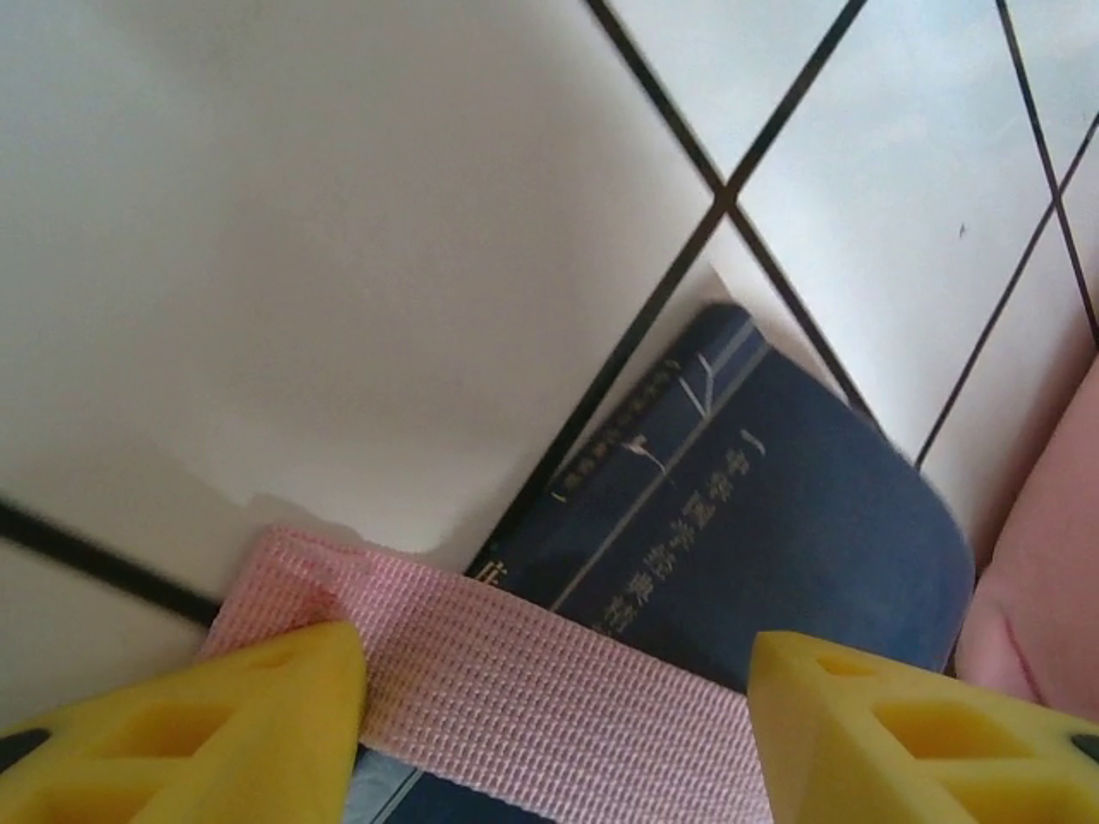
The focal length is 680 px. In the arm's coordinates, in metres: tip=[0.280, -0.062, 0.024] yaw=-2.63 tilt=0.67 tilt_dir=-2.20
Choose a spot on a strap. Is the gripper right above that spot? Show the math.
Strap: pixel (550, 687)
Going straight down, the gripper lands at: (546, 656)
Gap right in the picture ≈ 0.000 m
Gap up in the picture ≈ -0.004 m
Picture right, in the arm's axes = (cos(yaw), sin(yaw)) = (cos(-2.63), sin(-2.63)) = (-0.872, -0.490)
Picture up, in the arm's axes = (-sin(yaw), cos(yaw)) = (0.490, -0.872)
Move = gap right × picture right + gap up × picture up = 0.000 × (-0.872, -0.490) + (-0.004) × (0.490, -0.872) = (-0.002, 0.003) m
Goal = tip + move = (0.280, -0.062) + (-0.002, 0.003) = (0.278, -0.059) m
Length of the move = √((-0.002)² + 0.003²) = 0.004 m
Lined up (within 0.02 m)? 0.004 < 0.02, so yes
